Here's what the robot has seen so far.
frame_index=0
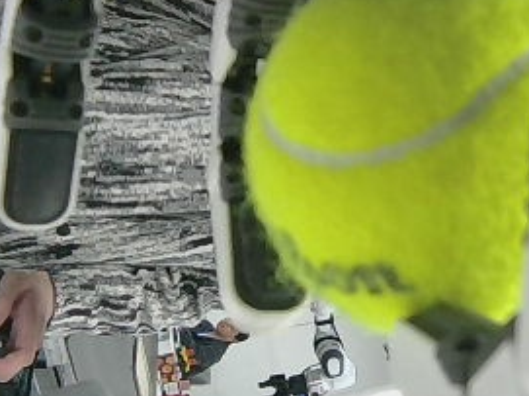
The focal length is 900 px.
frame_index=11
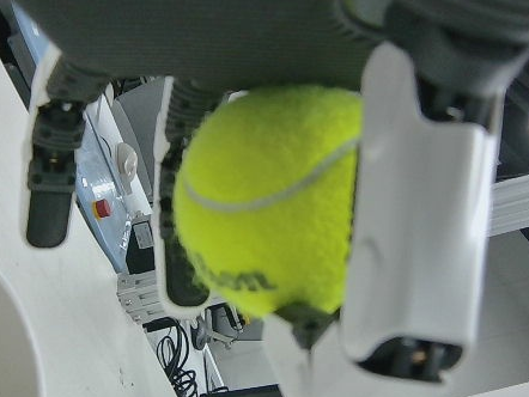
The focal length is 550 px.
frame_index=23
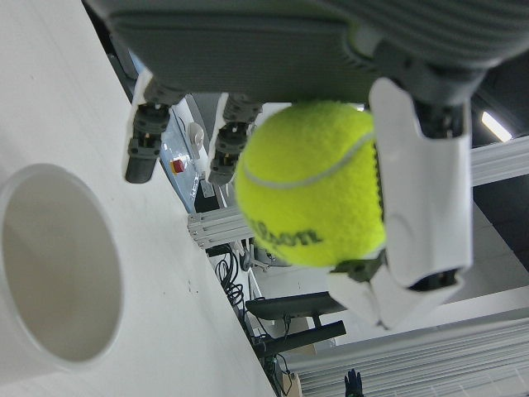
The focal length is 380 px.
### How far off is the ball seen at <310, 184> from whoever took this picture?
10.6 cm.

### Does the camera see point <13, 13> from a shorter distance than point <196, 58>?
No.

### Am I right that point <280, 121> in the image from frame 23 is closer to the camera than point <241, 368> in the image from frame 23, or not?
Yes.

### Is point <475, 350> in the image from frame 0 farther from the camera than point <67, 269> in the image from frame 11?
No.

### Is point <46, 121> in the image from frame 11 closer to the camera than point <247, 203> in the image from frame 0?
Yes.

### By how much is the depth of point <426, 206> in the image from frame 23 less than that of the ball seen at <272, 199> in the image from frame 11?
3.3 cm.

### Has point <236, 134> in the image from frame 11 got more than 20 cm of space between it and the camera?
No.

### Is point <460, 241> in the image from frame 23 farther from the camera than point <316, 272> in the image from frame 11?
No.

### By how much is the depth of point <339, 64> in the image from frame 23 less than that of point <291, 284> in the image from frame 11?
2.2 cm.

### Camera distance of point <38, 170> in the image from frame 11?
17.6 cm.

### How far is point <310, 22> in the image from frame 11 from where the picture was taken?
9.2 cm.

